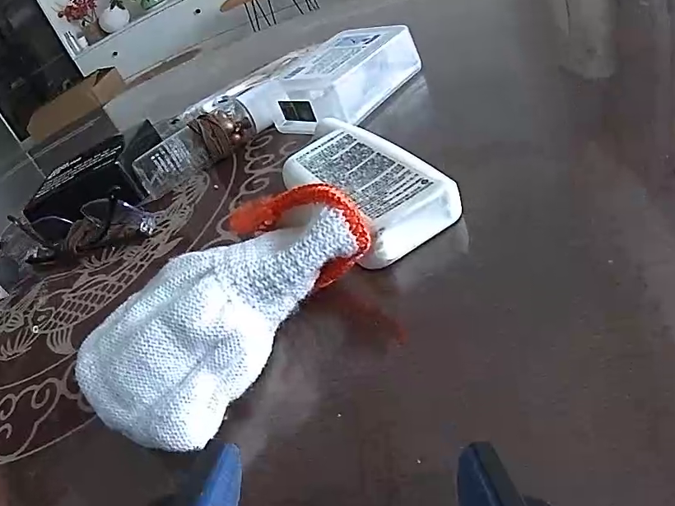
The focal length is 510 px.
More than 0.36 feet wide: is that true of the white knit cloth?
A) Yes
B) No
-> B
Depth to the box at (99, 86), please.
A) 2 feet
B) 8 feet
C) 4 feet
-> B
